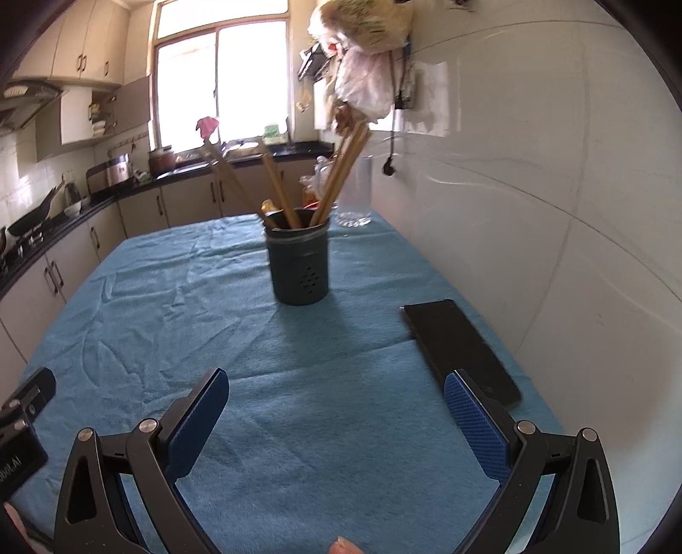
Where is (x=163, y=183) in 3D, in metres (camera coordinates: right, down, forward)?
(-1.045, -0.673, 1.222)

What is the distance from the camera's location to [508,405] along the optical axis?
185 mm

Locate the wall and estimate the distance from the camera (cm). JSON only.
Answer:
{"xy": [533, 192], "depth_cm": 28.2}

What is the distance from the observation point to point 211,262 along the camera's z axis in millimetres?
419

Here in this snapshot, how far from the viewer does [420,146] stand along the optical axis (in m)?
0.551

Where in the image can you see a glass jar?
(355, 194)

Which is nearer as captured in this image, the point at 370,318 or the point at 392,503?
the point at 392,503

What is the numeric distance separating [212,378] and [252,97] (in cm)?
218.8

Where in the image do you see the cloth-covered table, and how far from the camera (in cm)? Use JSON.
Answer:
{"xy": [170, 306], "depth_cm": 31.9}

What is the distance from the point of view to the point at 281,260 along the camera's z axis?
289 mm

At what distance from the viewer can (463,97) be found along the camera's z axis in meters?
0.353

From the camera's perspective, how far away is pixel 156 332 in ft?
0.897

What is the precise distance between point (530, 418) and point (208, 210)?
1678mm

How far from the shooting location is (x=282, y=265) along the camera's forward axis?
0.292 metres

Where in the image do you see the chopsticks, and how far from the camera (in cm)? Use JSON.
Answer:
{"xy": [341, 170], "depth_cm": 27.3}

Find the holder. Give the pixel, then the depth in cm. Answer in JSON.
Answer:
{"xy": [299, 264], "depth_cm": 29.1}

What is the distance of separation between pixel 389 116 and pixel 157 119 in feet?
6.439

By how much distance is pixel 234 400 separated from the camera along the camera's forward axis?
20.9cm

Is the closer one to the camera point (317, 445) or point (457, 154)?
point (317, 445)

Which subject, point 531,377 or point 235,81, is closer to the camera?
point 531,377

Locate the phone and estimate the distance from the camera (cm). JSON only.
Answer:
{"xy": [456, 344], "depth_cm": 25.2}

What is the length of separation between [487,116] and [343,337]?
0.438 metres

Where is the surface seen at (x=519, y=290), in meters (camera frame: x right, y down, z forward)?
(0.298, -0.007, 0.351)
